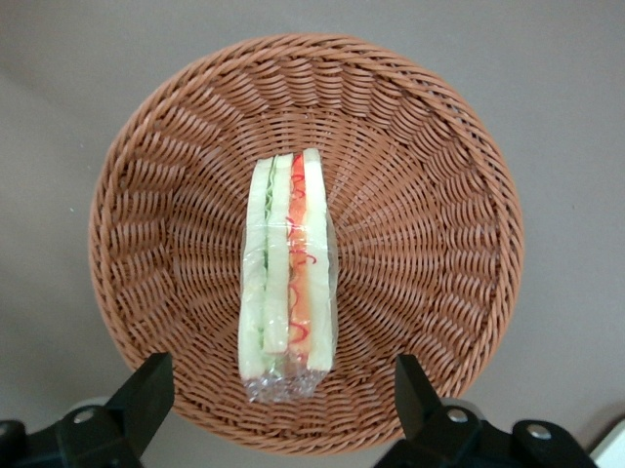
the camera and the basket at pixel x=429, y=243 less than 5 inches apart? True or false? false
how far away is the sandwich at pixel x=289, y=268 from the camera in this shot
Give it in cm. about 21.2 centimetres
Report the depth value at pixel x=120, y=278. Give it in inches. about 10.7 inches
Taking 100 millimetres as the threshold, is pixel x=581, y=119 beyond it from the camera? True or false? true
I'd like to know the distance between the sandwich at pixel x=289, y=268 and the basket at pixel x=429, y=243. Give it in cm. about 12.9 centimetres
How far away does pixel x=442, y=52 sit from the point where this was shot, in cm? about 27.8 centimetres
